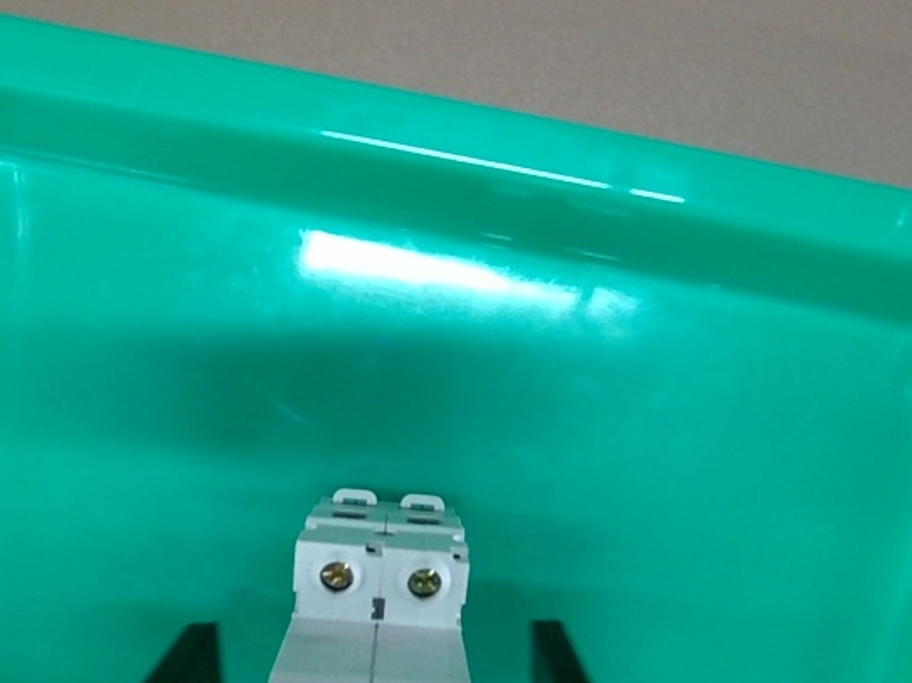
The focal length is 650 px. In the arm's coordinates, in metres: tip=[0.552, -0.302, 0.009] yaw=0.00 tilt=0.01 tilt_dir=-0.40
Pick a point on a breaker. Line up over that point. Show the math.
Breaker: pixel (371, 673)
Where the gripper would land: (375, 643)
Offset right in the picture ≈ 0.001 m
Offset up in the picture ≈ 0.016 m, ignoring height (the point only appears below the landing spot because of the viewpoint)
Picture right, in the arm's axes = (cos(yaw), sin(yaw)) = (cos(0.00), sin(0.00)) = (1.000, 0.000)
Picture up, in the arm's axes = (-sin(yaw), cos(yaw)) = (0.000, 1.000)
Move = offset right × picture right + offset up × picture up = 0.001 × (1.000, 0.000) + 0.016 × (0.000, 1.000) = (0.001, 0.016) m
Goal = tip + move = (0.552, -0.302) + (0.001, 0.016) = (0.553, -0.286) m
Distance to move = √(0.001² + 0.016²) = 0.016 m
Lined up already (within 0.02 m)? 0.016 < 0.02, so yes
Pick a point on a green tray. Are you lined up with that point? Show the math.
Green tray: pixel (196, 293)
Where the gripper would land: (375, 643)
Offset right in the picture ≈ -0.045 m
Offset up in the picture ≈ 0.088 m
Picture right, in the arm's axes = (cos(yaw), sin(yaw)) = (cos(0.00), sin(0.00)) = (1.000, 0.000)
Picture up, in the arm's axes = (-sin(yaw), cos(yaw)) = (0.000, 1.000)
Move = offset right × picture right + offset up × picture up = -0.045 × (1.000, 0.000) + 0.088 × (0.000, 1.000) = (-0.045, 0.088) m
Goal = tip + move = (0.552, -0.302) + (-0.045, 0.088) = (0.507, -0.214) m
Distance to move = √((-0.045)² + 0.088²) = 0.099 m
Lined up (within 0.02 m)? 0.099 ≥ 0.02, so no
